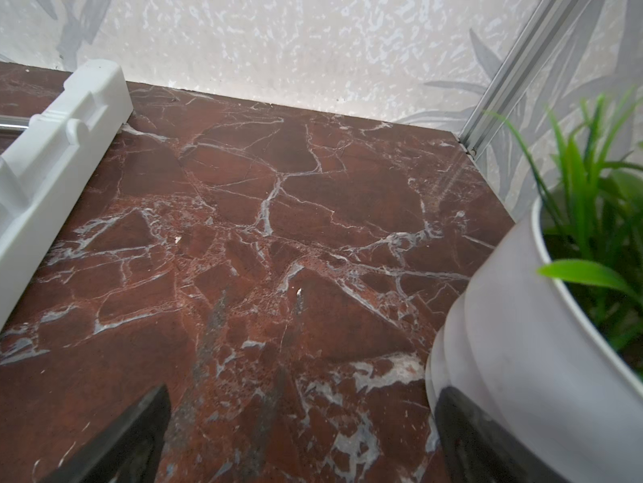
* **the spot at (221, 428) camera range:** 13.9 centimeters
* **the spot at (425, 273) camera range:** 24.2 centimeters
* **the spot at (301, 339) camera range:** 18.0 centimeters
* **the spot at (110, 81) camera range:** 24.6 centimeters
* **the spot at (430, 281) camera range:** 23.8 centimeters
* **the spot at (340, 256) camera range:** 23.2 centimeters
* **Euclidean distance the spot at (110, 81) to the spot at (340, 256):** 26.9 centimeters
